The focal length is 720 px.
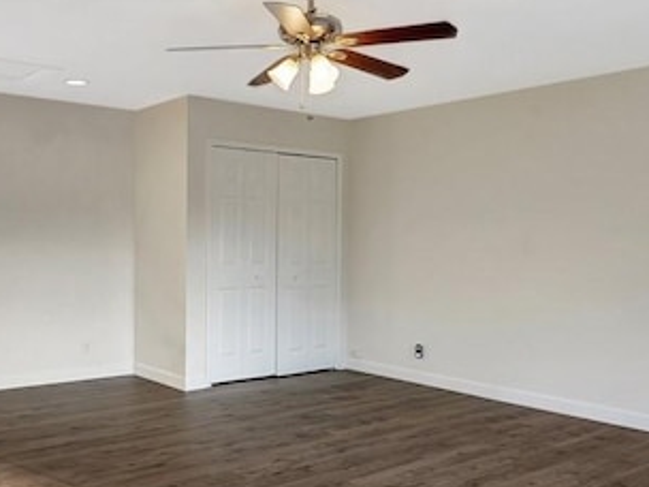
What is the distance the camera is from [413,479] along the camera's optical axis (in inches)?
158

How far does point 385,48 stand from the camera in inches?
185

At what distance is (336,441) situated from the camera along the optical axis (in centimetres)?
472

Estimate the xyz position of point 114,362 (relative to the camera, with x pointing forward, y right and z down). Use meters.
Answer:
(6.46, -1.97, 1.11)

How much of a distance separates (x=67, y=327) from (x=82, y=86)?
213 centimetres

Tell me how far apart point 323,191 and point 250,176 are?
0.91 meters

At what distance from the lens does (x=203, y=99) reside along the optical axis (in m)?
6.08

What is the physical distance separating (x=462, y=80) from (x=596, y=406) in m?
2.62

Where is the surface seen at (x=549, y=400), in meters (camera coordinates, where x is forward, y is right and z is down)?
(5.87, 1.71, 1.23)

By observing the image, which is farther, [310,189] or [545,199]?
[310,189]

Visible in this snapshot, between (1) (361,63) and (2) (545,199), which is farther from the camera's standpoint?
(2) (545,199)

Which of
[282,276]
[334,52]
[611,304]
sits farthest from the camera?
[282,276]

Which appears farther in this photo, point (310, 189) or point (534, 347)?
point (310, 189)

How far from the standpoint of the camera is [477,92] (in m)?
6.17

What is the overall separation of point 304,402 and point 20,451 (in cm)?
238

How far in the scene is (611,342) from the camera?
5555 mm

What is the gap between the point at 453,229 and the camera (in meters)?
6.54

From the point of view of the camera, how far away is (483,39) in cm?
459

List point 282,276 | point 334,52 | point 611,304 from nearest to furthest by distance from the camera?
point 334,52 < point 611,304 < point 282,276

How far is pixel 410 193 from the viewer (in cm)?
685

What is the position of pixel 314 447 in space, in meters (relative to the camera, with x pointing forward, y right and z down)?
(4.55, -0.07, 1.30)

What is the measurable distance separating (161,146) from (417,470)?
362cm

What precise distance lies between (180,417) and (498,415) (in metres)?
2.40
